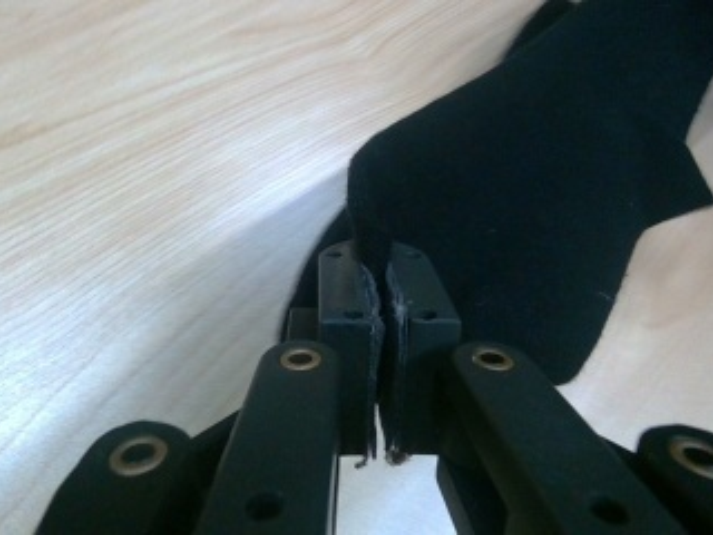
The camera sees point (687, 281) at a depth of 0.230 m.
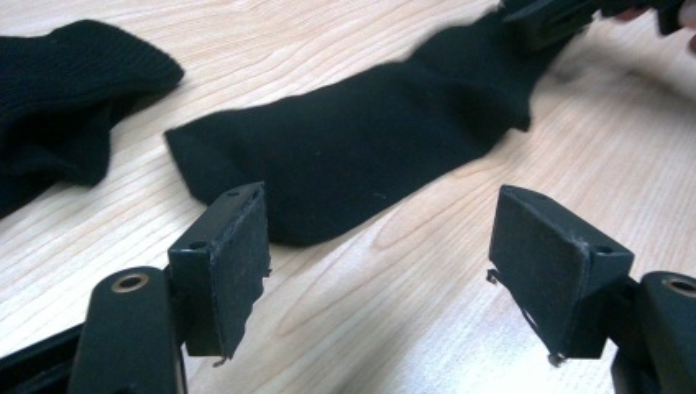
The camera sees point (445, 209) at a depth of 0.161 m.
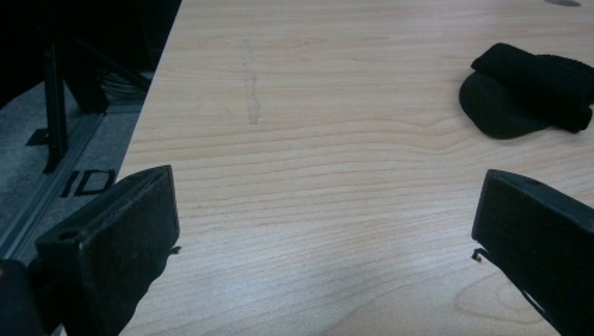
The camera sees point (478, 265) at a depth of 0.137 m.
